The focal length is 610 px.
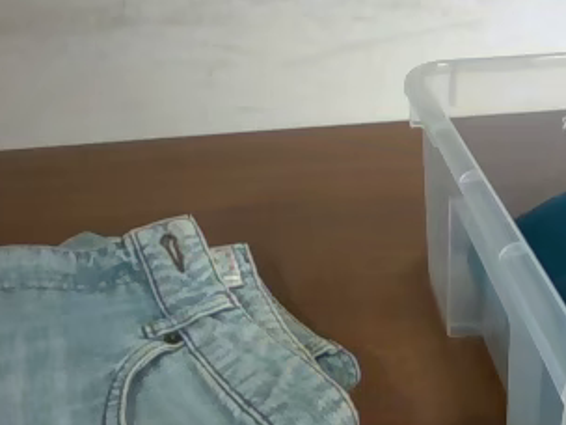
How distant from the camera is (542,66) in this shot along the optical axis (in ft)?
1.11

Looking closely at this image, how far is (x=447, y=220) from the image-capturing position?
12.49 inches

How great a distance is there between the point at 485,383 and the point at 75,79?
1.556 feet

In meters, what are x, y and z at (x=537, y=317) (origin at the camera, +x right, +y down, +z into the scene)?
(0.071, 0.030, 0.166)

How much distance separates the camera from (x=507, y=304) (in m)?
0.18

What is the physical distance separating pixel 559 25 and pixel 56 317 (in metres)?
0.52

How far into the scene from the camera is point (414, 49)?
1.925 ft

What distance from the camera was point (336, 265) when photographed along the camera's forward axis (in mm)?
419

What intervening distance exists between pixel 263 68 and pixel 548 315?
471 millimetres

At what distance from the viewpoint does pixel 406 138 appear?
0.58 m

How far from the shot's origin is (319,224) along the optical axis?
0.47 meters

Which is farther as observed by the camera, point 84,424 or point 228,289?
point 228,289

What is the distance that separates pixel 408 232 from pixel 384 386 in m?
0.15

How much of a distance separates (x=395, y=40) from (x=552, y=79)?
0.26m

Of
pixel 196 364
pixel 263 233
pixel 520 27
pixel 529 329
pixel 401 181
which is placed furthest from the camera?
pixel 520 27

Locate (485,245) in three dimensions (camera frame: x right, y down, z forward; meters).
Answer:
(0.070, 0.011, 0.205)

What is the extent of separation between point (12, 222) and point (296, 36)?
0.30 meters

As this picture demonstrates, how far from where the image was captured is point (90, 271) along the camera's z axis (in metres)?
0.36

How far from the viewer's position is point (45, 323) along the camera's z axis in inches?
12.77

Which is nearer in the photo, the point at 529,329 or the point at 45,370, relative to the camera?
the point at 529,329

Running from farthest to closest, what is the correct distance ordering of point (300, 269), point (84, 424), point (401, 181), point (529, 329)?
point (401, 181) → point (300, 269) → point (84, 424) → point (529, 329)

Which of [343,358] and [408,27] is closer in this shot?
[343,358]

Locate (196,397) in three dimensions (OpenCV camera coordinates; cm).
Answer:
(-3.9, 8.5, 27.6)
